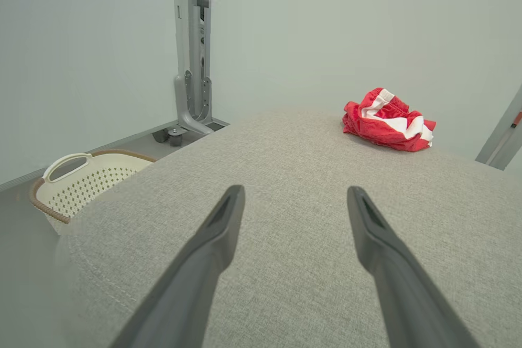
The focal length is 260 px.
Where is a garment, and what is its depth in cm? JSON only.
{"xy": [387, 120], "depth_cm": 39.6}
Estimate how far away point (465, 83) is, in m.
0.668
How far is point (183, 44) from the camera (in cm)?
88.1
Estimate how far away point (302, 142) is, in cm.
39.0
